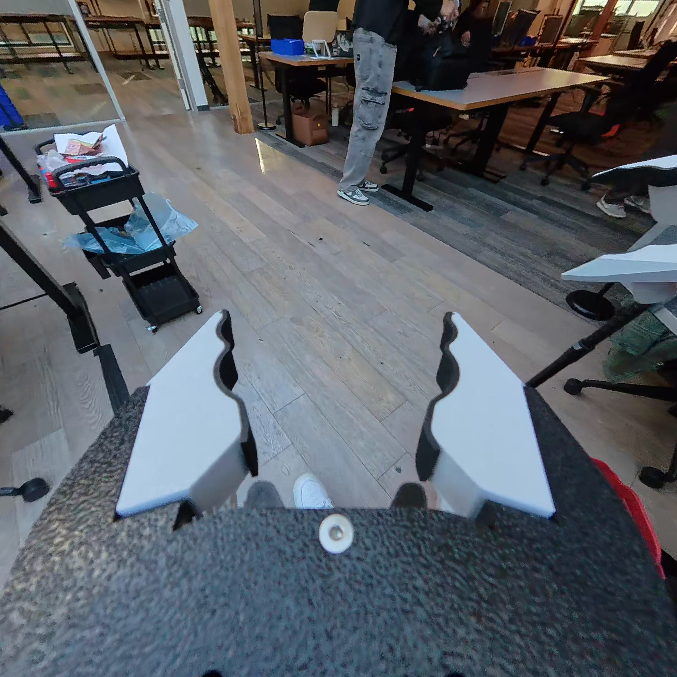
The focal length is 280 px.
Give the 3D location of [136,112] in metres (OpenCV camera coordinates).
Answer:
(-2.843, -3.187, 4.008)

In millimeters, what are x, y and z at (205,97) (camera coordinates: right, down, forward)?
(-1929, -3489, 4106)

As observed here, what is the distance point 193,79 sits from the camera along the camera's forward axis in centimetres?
392.2

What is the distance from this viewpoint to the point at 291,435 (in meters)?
1.13

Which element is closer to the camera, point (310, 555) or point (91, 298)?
point (310, 555)

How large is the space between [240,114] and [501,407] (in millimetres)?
4431

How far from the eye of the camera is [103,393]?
1.21 metres

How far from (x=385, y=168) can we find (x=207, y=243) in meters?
2.10

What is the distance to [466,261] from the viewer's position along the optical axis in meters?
1.95

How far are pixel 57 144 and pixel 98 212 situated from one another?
1.43 metres

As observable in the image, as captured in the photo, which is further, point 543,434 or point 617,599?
point 543,434

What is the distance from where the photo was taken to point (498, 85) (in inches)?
88.86

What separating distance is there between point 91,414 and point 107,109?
5.19m

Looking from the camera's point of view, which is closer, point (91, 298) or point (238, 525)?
point (238, 525)

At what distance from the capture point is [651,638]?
42 millimetres

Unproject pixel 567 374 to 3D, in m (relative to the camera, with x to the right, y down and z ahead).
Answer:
(1.099, 0.172, 1.361)

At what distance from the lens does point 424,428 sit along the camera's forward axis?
0.250 feet

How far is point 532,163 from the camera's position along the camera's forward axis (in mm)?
3256

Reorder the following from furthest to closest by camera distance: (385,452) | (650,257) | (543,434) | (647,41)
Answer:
(647,41) → (385,452) → (650,257) → (543,434)

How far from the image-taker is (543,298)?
5.639 ft

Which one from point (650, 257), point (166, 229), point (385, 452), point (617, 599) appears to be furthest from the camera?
point (166, 229)

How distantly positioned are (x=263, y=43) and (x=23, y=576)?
18.951ft

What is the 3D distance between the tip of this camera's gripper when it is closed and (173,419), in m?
0.10

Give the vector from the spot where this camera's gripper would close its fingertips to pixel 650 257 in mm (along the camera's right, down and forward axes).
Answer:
(214, -41, 42)

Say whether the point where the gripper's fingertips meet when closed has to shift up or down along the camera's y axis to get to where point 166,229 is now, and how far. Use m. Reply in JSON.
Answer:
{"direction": "up", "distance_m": 0.449}

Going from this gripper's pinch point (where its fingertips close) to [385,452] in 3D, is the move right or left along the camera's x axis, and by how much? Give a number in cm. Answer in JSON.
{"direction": "right", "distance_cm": 18.3}

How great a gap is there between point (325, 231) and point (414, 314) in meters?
1.00
